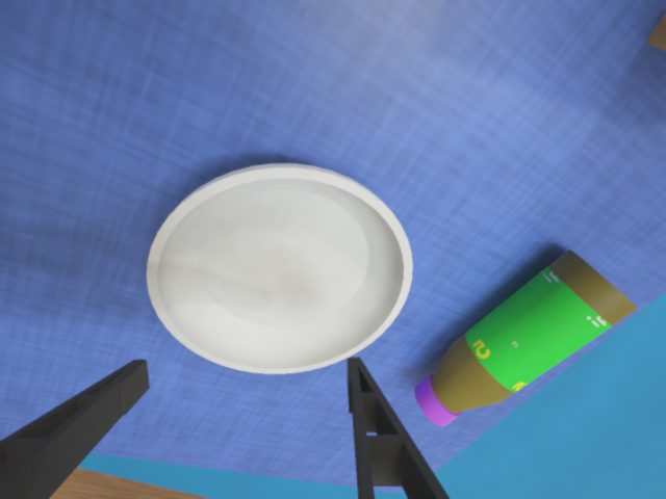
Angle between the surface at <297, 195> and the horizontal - 1°
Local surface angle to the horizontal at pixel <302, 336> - 36°
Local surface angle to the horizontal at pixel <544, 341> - 34°
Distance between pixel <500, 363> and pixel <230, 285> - 15.7 cm
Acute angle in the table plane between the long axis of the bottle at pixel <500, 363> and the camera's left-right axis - 51°
